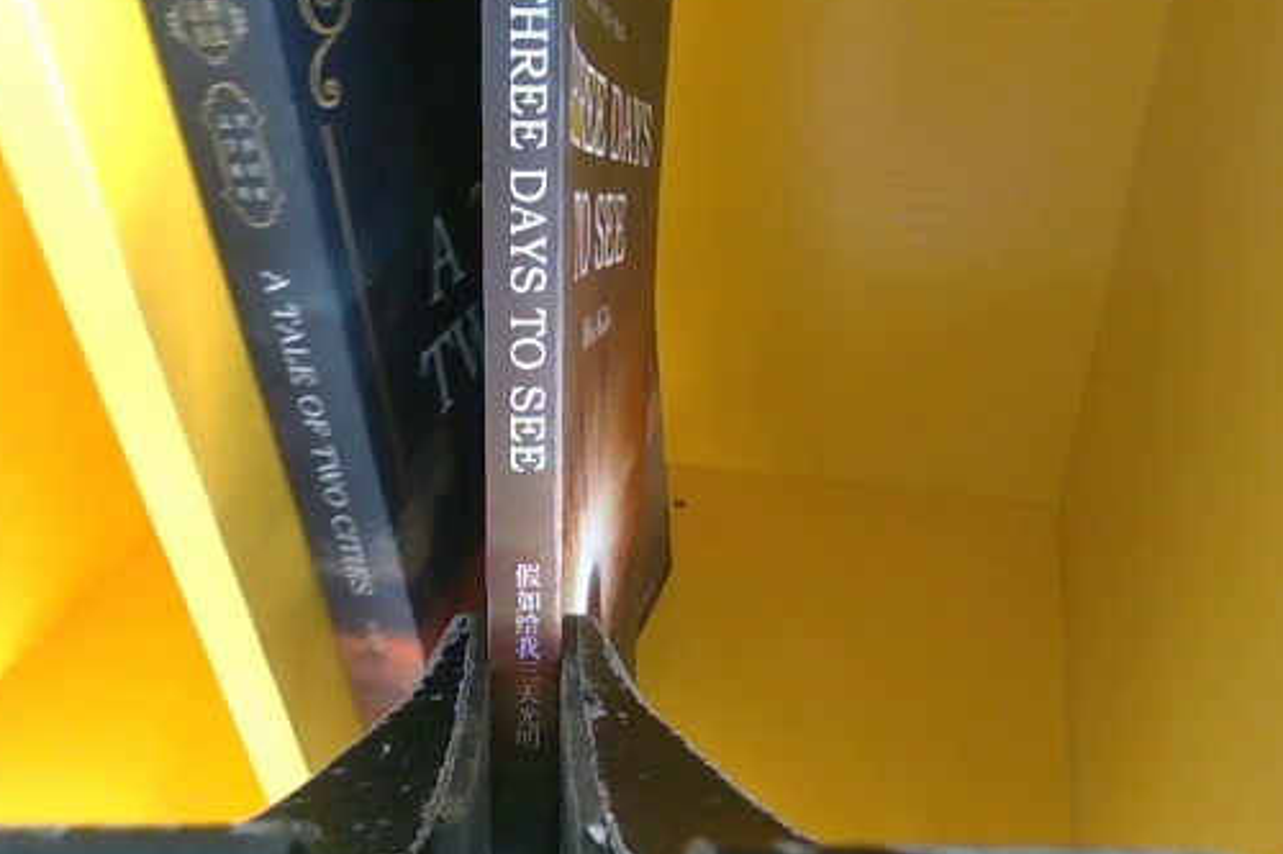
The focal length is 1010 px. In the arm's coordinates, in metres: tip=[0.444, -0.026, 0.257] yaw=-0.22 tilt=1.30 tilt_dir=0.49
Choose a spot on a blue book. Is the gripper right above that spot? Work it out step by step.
Blue book: pixel (314, 26)
Where the gripper would land: (531, 639)
Error right in the picture ~ -0.016 m
Error up in the picture ~ 0.084 m
Picture right, in the arm's axes = (cos(yaw), sin(yaw)) = (cos(-0.22), sin(-0.22)) = (0.976, -0.218)
Picture up, in the arm's axes = (-sin(yaw), cos(yaw)) = (0.218, 0.976)
Move = error right * picture right + error up * picture up = -0.016 * (0.976, -0.218) + 0.084 * (0.218, 0.976) = (0.003, 0.085) m
New position = tip + move = (0.444, -0.026) + (0.003, 0.085) = (0.447, 0.059) m
Distance to move = sqrt(0.003**2 + 0.085**2) = 0.085 m
Lined up (within 0.02 m)? 0.085 >= 0.02, so no
